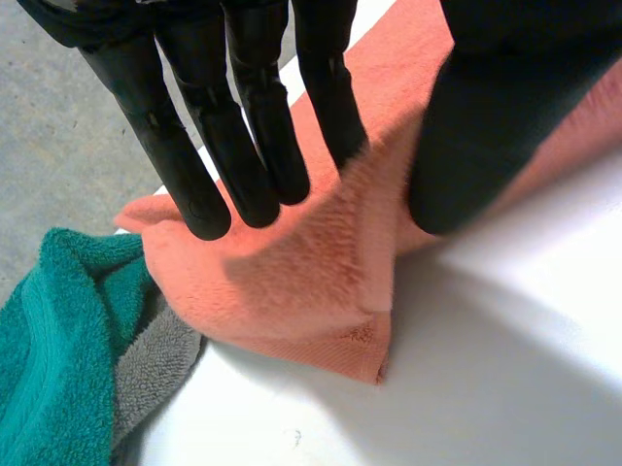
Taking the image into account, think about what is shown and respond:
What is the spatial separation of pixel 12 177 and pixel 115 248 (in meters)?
0.407

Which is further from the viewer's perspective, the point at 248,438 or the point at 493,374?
the point at 248,438

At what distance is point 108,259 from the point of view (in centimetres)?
27.5

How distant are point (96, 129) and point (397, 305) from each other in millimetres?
586

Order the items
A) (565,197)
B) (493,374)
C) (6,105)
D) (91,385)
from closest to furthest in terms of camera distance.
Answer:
(493,374)
(565,197)
(91,385)
(6,105)

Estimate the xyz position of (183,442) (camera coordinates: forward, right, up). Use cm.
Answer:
(19.5, -6.6, -10.7)

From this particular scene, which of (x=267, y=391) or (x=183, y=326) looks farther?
(x=183, y=326)

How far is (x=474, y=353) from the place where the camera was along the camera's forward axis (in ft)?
0.453

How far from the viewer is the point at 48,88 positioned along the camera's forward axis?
53.9 centimetres

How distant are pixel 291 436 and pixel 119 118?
1.916 feet

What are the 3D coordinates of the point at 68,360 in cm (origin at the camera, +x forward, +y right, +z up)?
(21.5, -13.9, -7.1)

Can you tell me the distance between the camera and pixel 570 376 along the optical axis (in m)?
0.117

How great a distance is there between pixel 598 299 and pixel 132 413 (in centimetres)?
22.5

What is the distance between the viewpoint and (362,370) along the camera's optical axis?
0.507ft

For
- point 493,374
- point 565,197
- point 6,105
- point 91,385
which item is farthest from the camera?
point 6,105

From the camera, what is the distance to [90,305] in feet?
0.773

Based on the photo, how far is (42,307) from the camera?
0.244 m

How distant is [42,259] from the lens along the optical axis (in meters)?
0.243

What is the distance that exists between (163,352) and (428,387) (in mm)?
153

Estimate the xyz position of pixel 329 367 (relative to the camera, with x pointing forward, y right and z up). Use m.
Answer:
(0.164, 0.008, -0.057)

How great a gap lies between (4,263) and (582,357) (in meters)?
0.718

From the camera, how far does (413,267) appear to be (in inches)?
6.95

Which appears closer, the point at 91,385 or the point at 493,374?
the point at 493,374
